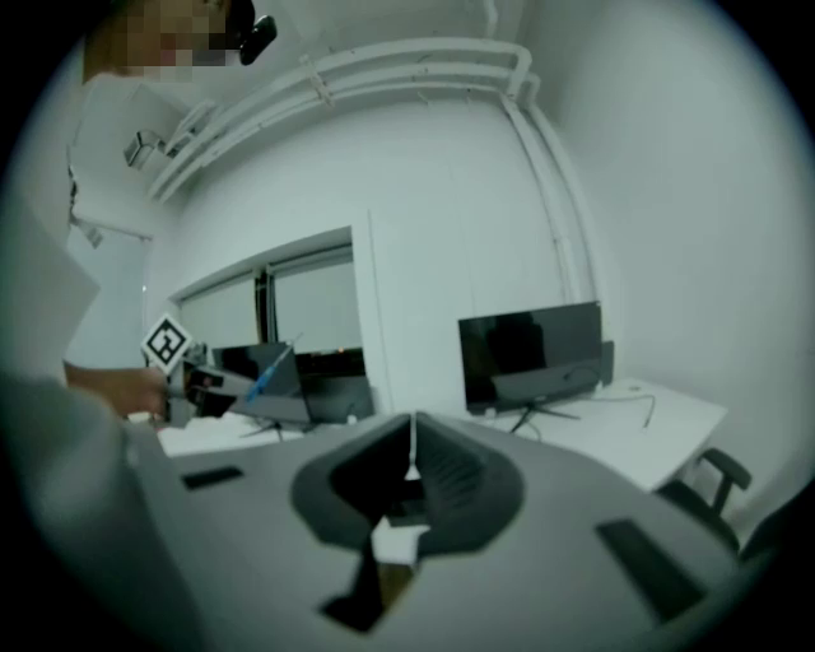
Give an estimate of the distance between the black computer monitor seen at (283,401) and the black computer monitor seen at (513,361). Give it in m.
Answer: 0.940 m
